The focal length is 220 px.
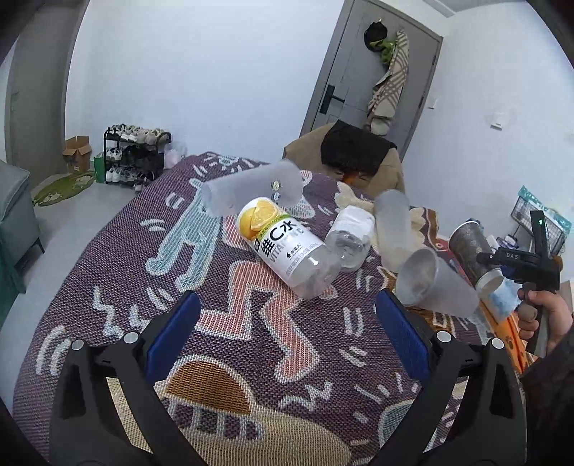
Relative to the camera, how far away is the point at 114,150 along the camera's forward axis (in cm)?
138.5

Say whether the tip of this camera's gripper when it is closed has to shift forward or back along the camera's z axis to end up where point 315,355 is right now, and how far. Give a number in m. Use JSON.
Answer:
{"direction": "forward", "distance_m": 0.056}

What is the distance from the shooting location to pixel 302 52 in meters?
1.213

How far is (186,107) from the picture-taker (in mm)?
1416

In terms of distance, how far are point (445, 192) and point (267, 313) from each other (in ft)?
4.587

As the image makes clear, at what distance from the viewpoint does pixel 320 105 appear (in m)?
1.442

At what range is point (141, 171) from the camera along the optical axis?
149.9 cm

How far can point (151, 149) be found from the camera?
1.431 metres

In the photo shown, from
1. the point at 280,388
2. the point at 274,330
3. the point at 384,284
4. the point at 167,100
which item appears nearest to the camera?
the point at 280,388

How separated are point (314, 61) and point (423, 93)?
938 millimetres

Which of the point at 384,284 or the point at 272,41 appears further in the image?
the point at 272,41

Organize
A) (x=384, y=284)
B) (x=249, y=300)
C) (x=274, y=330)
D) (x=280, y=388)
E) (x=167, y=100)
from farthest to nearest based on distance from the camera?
(x=167, y=100) → (x=384, y=284) → (x=249, y=300) → (x=274, y=330) → (x=280, y=388)

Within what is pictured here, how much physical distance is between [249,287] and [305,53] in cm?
166.8

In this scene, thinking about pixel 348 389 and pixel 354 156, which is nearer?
pixel 348 389

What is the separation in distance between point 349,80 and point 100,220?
81.97 inches

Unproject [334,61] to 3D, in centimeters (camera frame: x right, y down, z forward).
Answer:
(34.7, -123.1, 123.6)

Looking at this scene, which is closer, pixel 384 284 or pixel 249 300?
pixel 249 300

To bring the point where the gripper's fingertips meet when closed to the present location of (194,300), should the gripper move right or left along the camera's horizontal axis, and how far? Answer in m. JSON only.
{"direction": "left", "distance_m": 0.047}

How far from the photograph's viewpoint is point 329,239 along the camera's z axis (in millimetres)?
289

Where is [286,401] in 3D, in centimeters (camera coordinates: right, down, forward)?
(0.0, 14.1, 14.0)

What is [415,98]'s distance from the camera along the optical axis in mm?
1339

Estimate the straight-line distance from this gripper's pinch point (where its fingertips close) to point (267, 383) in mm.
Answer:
97

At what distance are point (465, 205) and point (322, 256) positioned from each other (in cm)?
120.9

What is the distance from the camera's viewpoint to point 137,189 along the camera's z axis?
1.498m

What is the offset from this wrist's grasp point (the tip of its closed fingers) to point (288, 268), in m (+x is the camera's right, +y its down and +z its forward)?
(0.002, 0.005, 0.093)

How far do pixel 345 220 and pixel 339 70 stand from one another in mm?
1547

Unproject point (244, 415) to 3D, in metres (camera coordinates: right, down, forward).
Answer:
(-0.033, 0.143, 0.121)
